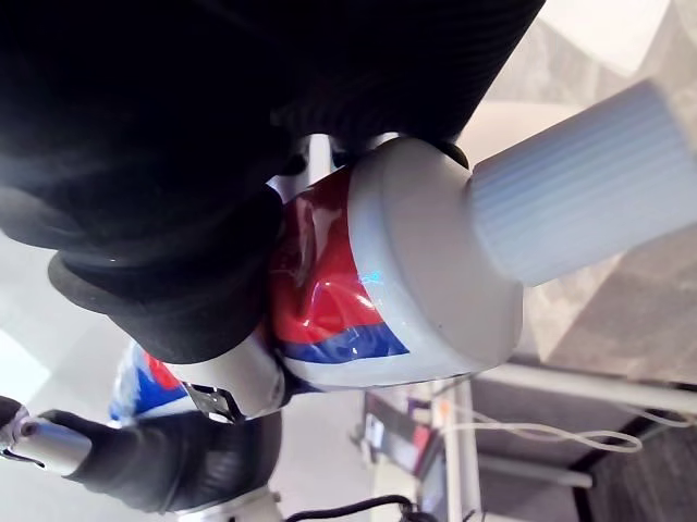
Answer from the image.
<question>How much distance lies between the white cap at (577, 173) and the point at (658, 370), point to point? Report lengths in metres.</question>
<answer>Close to 0.261 m.</answer>
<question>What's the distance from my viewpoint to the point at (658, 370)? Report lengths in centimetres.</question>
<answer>It's 22.9 cm away.</answer>
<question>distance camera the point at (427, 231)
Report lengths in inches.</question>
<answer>That's 2.4 in.</answer>
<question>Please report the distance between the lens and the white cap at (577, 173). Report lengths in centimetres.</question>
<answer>6.1 cm, roughly.</answer>
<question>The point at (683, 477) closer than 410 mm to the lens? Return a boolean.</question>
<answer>False</answer>
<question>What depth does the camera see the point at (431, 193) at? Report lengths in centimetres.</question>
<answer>That's 6.4 cm.</answer>
